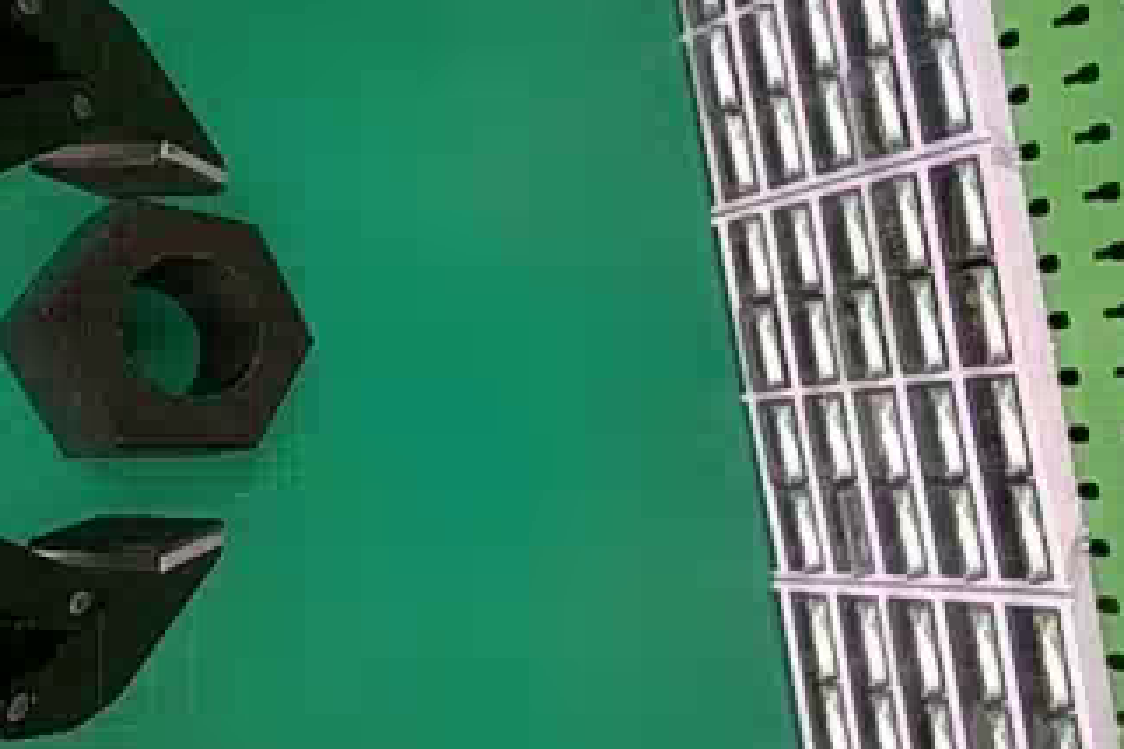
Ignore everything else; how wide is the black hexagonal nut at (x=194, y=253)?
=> 9.1 centimetres.
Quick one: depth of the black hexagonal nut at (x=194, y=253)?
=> 26.1 centimetres.
